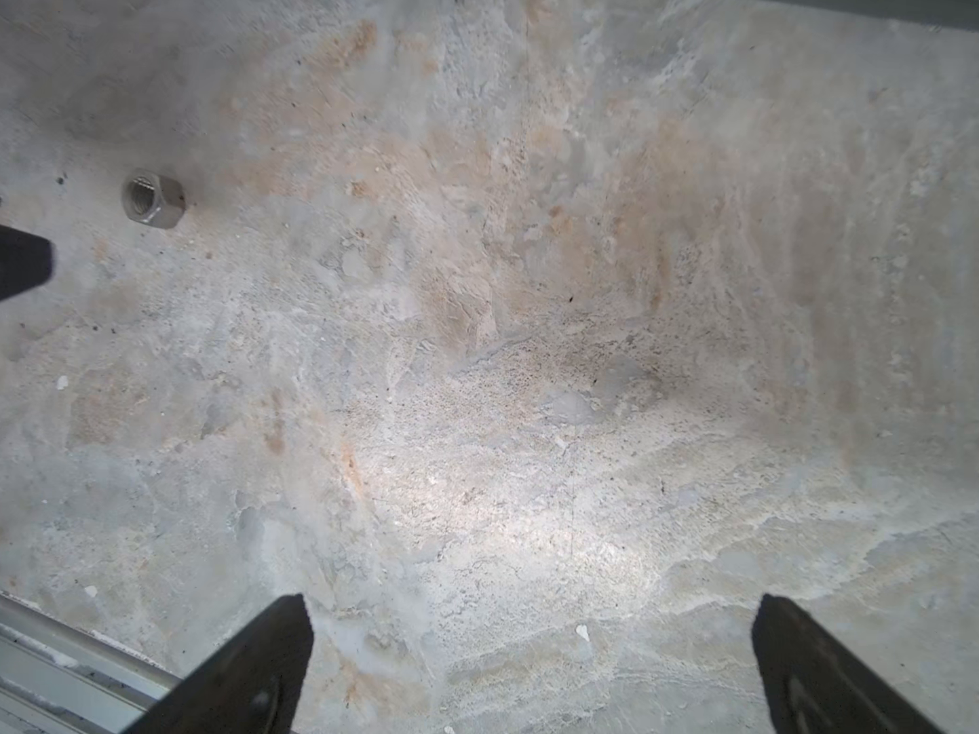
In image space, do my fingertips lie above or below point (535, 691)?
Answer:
above
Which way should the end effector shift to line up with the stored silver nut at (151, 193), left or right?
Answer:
left
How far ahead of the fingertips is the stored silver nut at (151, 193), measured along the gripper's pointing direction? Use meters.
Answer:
0.180 meters
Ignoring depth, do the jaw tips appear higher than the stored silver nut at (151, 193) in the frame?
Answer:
no
